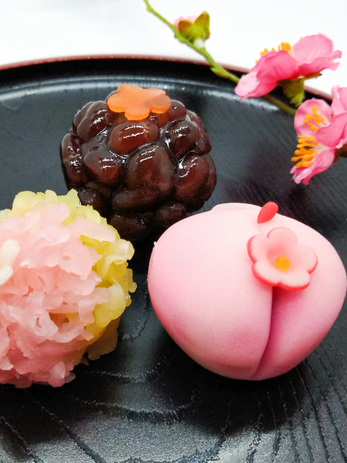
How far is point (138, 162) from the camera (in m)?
0.155
